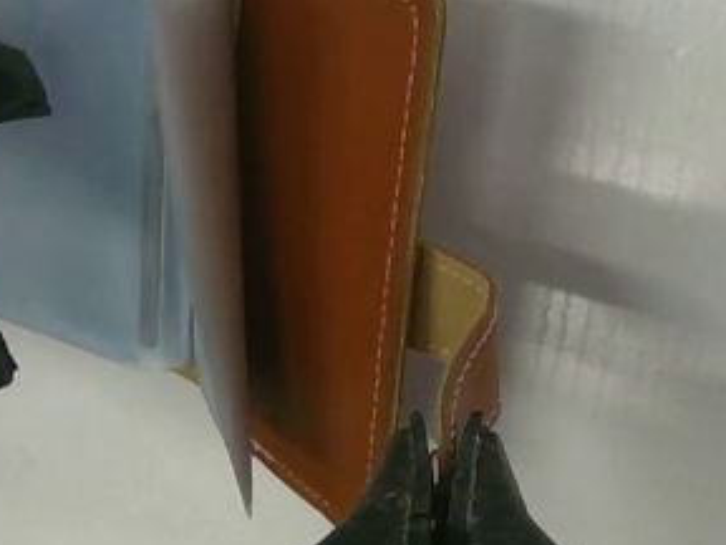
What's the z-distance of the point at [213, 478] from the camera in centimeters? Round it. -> 25
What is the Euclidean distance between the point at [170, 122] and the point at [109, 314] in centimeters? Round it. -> 7
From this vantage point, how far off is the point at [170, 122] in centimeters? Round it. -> 18
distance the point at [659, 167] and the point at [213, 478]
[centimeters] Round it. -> 14
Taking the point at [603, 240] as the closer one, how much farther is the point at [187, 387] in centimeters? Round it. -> 6
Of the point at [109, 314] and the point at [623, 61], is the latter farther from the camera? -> Nope
